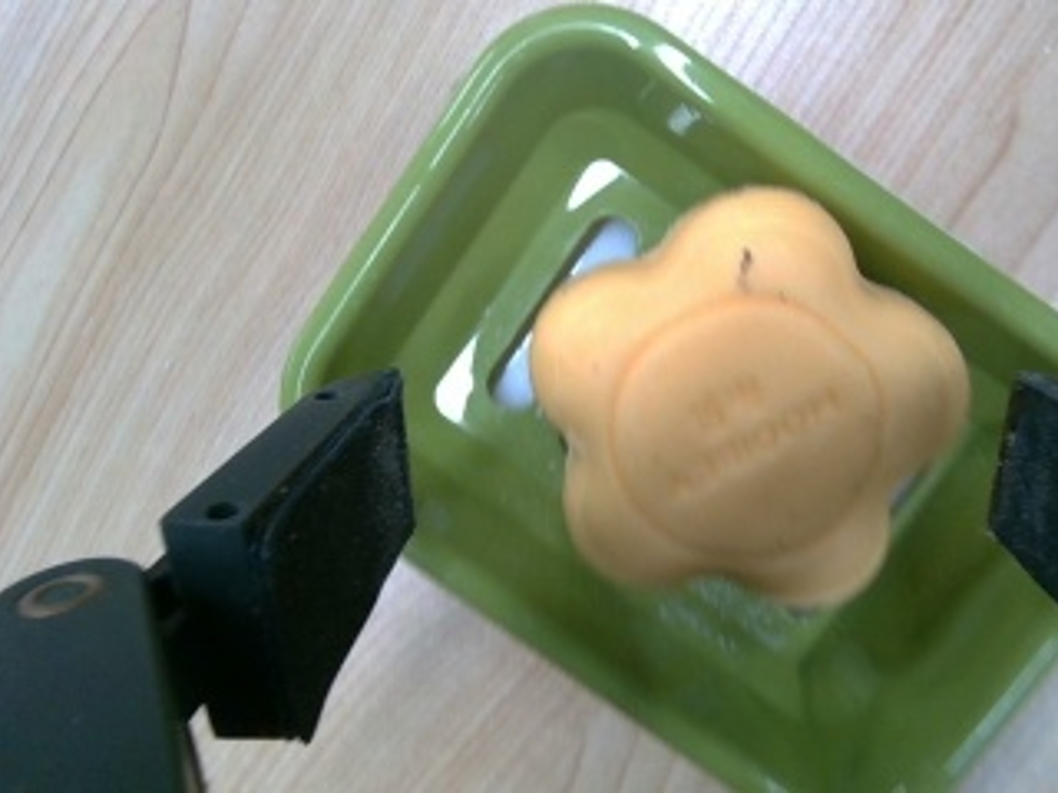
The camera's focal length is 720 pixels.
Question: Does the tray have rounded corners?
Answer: Yes, it does.

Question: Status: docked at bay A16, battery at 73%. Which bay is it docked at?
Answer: Bay A16.

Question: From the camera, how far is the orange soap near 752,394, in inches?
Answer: 3.9 inches

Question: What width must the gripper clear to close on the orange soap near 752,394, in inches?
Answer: 2.4 inches

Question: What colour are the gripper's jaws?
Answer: The gripper's jaws are black.

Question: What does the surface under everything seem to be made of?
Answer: Wood, or a wood-look laminate.

